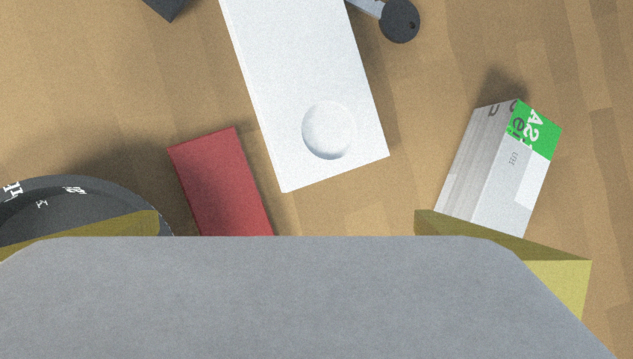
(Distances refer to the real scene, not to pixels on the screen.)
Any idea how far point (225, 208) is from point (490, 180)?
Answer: 130 millimetres
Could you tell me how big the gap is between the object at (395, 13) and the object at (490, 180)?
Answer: 56 millimetres
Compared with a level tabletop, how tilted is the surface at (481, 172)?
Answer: 90 degrees
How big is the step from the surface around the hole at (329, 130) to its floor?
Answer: 5 millimetres
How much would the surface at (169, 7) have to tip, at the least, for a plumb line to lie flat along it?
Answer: 89 degrees
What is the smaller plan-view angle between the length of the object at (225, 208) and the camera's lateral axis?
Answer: 69 degrees
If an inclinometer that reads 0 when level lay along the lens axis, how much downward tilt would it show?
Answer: 71 degrees
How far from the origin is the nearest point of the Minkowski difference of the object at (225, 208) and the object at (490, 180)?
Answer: 85 millimetres
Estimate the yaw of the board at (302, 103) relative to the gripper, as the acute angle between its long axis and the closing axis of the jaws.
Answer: 71 degrees
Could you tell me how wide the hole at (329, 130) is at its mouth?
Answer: 30 millimetres
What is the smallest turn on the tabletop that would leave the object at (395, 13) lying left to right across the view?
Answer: 27 degrees
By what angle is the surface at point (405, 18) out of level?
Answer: 1 degree
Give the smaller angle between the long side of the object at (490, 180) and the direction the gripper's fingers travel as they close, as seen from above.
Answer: 64 degrees
